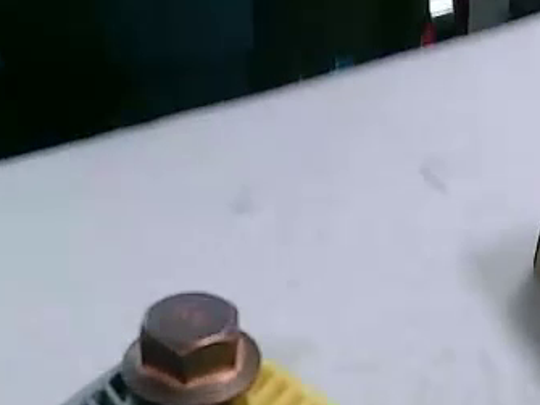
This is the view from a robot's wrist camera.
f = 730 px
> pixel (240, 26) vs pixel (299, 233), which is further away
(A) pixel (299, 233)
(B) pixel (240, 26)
(B)
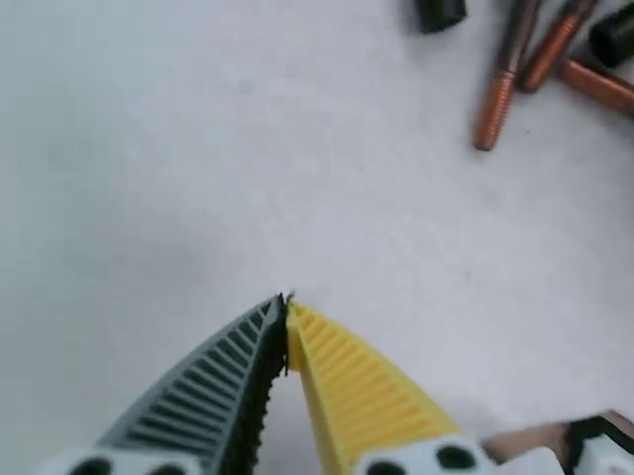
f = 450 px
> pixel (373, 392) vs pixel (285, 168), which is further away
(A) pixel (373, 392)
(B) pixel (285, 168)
(B)
